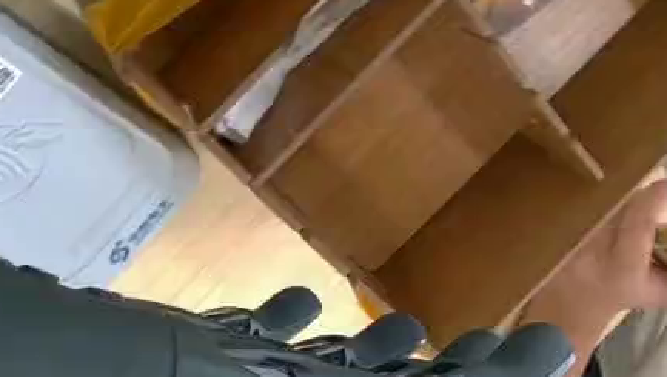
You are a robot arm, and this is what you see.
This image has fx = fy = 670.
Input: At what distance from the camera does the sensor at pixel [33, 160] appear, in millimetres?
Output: about 261 millimetres
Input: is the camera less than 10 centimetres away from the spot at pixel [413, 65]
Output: no
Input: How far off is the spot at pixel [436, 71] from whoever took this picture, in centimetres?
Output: about 29.1 centimetres
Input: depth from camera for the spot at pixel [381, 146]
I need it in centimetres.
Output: about 29.4 centimetres
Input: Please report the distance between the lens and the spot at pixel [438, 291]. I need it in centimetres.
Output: about 28.9 centimetres
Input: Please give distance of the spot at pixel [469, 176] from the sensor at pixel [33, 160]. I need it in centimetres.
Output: about 18.6 centimetres
